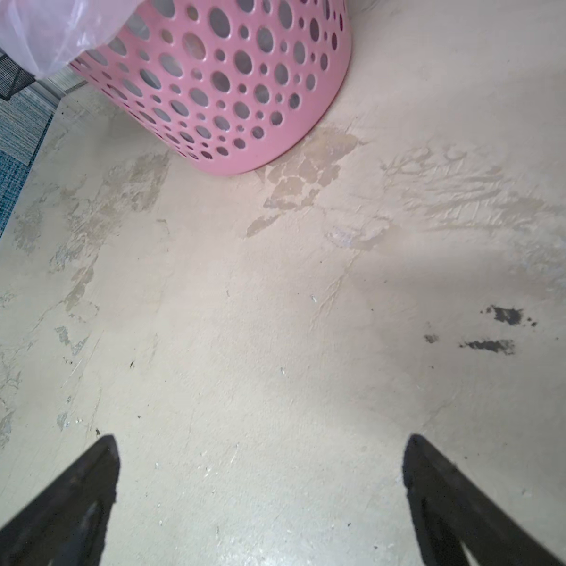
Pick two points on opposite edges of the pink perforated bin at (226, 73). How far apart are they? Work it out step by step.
Physical size ≈ 18.5 cm
Opposite edges: (96, 87), (339, 87)
Size in the image = 339 − 96 = 243 px
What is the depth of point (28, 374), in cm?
38.7
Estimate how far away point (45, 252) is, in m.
0.469
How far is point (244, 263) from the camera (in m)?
0.272
